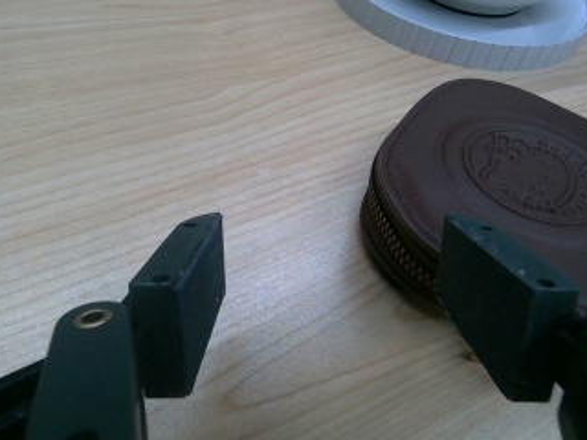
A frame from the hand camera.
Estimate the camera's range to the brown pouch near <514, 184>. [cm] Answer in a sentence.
It's 13.1 centimetres away.
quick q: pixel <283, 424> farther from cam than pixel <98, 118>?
No.
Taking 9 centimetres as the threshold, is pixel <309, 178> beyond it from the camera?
Yes.
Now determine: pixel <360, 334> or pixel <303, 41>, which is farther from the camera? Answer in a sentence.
Pixel <303, 41> is more distant.
